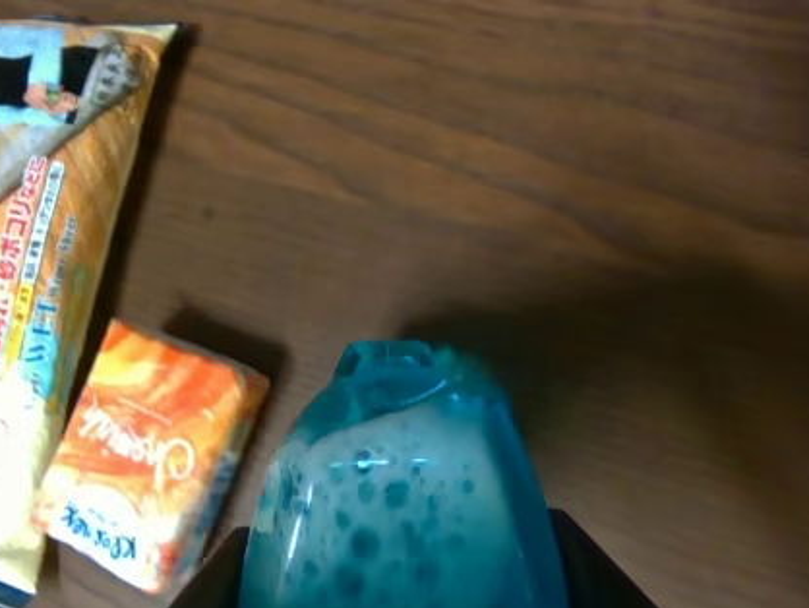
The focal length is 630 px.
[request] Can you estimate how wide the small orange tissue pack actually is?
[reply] About 5.4 cm
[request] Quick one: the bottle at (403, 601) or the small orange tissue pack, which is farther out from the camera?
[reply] The small orange tissue pack
